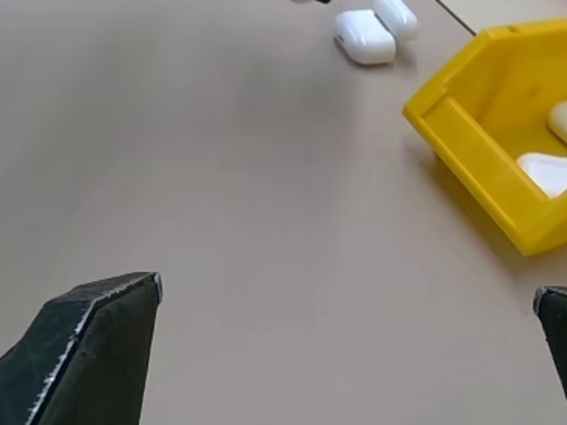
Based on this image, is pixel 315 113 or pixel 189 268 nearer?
pixel 189 268

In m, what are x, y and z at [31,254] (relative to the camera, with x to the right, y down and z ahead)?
(-0.115, 0.019, 0.281)

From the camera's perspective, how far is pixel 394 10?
1.370 ft

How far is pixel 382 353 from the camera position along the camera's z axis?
26.2 centimetres

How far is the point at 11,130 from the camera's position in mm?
339

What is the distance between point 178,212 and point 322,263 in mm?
76

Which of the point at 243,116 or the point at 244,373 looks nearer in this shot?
the point at 244,373

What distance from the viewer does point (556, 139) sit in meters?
0.380

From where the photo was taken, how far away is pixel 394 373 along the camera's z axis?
0.256m

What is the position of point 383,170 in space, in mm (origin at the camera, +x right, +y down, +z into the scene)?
(57, -23, 346)

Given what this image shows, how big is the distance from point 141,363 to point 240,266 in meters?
0.196

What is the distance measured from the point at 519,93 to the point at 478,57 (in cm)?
5.7

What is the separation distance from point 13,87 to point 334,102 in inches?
7.50

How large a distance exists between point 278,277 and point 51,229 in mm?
110

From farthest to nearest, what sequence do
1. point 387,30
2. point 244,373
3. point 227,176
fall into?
point 387,30 → point 227,176 → point 244,373

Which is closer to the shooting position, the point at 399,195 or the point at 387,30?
the point at 399,195

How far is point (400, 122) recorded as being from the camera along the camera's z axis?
379 millimetres

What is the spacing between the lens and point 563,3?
0.531 metres

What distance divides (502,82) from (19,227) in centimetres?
26.8

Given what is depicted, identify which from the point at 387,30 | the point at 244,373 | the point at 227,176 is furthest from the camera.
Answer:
the point at 387,30

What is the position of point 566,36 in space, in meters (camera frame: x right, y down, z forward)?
(0.162, -0.100, 0.347)

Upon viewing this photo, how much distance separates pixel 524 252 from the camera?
0.934ft

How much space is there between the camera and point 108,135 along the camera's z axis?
0.342m
